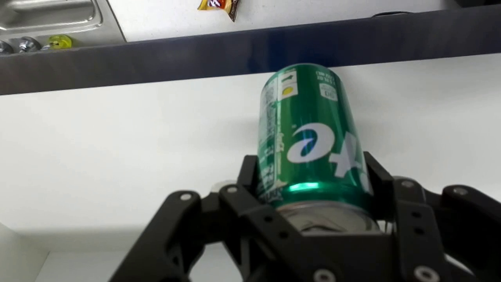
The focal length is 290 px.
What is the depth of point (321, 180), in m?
0.123
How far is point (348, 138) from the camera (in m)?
0.144
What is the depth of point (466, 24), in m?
0.235
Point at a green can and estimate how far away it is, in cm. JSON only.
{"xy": [314, 185], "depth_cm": 12.3}
